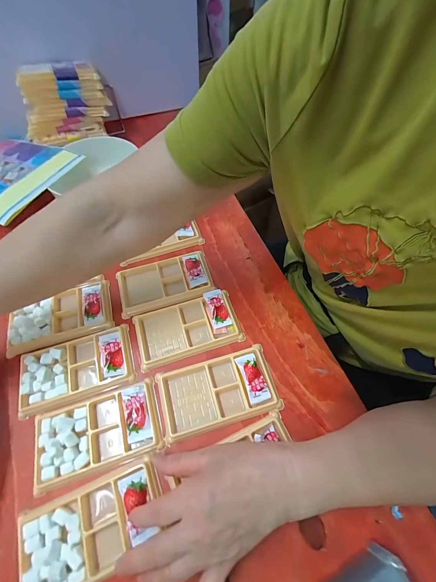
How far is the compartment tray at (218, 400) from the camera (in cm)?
30.7
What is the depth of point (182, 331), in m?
0.340
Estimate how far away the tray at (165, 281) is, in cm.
38.2
